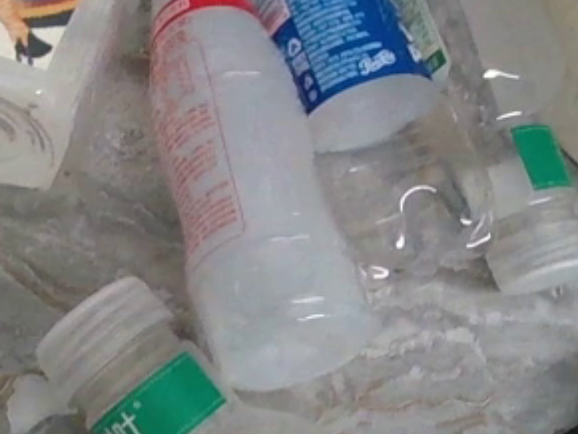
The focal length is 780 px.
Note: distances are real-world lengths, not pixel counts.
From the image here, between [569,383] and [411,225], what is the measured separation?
89 millimetres

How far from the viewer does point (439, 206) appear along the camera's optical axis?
0.33 meters

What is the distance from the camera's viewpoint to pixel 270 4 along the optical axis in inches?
12.04

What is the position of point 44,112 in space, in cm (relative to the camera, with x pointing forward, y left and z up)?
(22.3, 7.2, 3.1)

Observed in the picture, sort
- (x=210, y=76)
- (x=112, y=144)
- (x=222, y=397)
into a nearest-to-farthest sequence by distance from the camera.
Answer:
(x=222, y=397)
(x=210, y=76)
(x=112, y=144)

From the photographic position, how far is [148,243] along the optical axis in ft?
0.93

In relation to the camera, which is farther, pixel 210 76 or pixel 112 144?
pixel 112 144

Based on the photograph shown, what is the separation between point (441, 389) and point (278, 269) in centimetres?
10.4

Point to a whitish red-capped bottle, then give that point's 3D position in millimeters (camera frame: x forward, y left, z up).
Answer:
(234, 190), at (244, 17, 8)

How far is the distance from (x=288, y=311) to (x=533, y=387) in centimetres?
13.6

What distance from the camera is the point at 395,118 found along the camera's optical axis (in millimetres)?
313

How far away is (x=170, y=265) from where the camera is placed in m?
0.28

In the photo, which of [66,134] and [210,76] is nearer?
[66,134]

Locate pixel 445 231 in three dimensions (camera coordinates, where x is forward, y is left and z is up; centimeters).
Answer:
(32.2, -6.2, -0.6)

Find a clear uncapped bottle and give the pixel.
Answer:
[473,50]

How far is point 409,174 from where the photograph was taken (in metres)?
0.34

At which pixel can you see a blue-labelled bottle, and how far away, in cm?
(323, 40), 29.1 cm

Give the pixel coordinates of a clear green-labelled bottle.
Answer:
[174,411]

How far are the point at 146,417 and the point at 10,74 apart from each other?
0.342 feet

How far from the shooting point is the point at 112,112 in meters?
0.30

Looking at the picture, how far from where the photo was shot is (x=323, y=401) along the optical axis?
28.2 centimetres
